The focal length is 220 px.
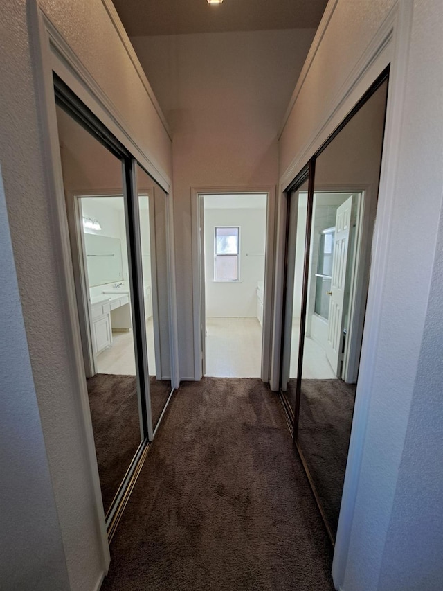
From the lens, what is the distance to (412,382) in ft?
2.07

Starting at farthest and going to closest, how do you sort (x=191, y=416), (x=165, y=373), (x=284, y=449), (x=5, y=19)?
(x=165, y=373) > (x=191, y=416) > (x=284, y=449) > (x=5, y=19)

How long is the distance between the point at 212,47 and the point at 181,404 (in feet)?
11.4

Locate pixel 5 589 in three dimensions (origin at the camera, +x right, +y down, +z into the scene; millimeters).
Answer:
(-828, 1127, 840)

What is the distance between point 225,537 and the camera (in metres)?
1.17

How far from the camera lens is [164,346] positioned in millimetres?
2424

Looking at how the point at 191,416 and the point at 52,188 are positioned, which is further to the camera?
the point at 191,416

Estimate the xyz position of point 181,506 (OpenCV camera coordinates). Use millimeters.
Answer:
(-240, 1274, 1320)

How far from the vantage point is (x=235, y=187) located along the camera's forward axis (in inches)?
88.1

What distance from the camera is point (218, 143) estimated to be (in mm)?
2186

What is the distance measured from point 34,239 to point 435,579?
176 centimetres

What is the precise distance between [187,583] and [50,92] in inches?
80.1

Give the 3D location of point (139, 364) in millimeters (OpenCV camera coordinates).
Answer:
(-633, 529, 1688)

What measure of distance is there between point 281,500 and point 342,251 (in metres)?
1.59

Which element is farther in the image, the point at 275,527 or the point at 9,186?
the point at 275,527

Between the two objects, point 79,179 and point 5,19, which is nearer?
point 5,19

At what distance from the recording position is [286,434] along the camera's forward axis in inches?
73.4

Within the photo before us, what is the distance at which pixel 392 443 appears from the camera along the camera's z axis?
0.70m

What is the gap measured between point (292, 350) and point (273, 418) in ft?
2.13

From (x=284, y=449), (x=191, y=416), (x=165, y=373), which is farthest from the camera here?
(x=165, y=373)

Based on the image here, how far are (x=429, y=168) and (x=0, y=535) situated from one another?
5.87 ft

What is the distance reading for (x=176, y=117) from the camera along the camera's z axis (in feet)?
7.13

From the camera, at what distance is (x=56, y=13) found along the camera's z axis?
2.35 feet
